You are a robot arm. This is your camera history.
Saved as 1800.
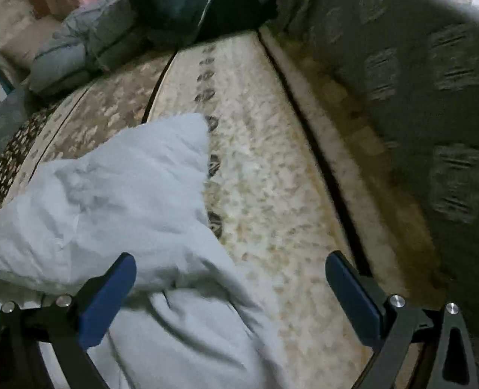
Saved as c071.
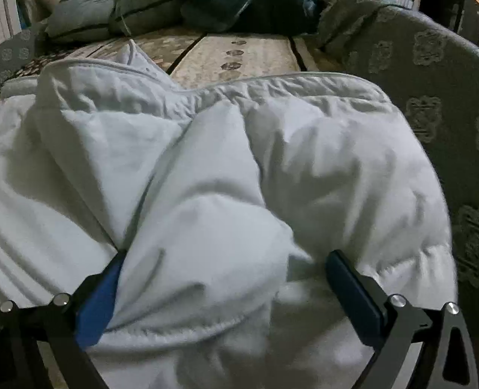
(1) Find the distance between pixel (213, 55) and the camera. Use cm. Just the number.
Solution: 52.3
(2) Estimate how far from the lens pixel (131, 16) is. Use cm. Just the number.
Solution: 67.2
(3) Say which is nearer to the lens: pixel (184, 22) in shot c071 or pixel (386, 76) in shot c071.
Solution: pixel (386, 76) in shot c071
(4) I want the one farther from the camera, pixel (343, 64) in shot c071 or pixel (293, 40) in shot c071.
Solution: pixel (293, 40) in shot c071
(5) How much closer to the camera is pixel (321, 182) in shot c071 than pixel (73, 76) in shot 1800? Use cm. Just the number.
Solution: 66.0
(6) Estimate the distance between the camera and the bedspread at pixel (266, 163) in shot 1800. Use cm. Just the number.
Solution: 27.2
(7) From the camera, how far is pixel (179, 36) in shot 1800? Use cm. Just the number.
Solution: 64.3
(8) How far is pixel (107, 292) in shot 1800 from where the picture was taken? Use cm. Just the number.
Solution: 7.8
